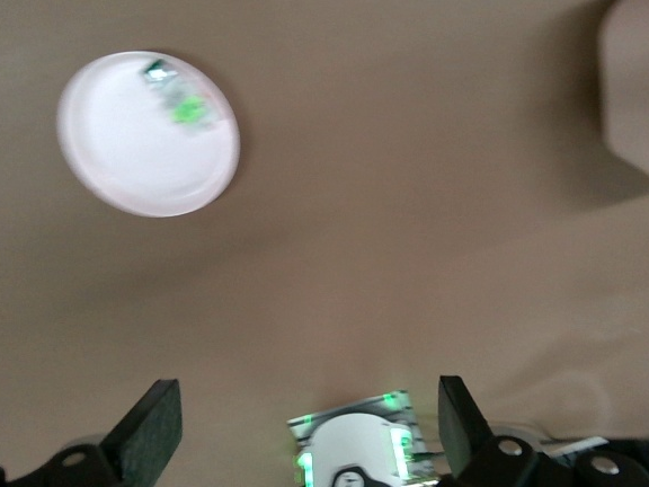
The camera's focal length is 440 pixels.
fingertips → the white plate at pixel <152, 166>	16.6 in
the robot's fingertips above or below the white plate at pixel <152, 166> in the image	below
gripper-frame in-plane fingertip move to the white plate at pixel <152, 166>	left 8.2 in and up 3.8 in
